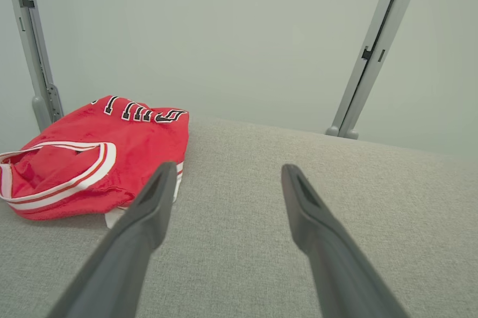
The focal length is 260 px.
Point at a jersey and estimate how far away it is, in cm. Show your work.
Location: (91, 156)
Edges: (15, 212), (188, 113)
Apparent span = √((188 - 15)² + (212 - 113)²) = 199 px
Physical span ≈ 25.2 cm
Depth = focal length · physical span / apparent span = 260 · 25.2 / 199 = 32.9 cm
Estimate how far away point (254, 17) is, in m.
0.731
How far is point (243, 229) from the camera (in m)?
0.297
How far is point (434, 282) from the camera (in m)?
0.266
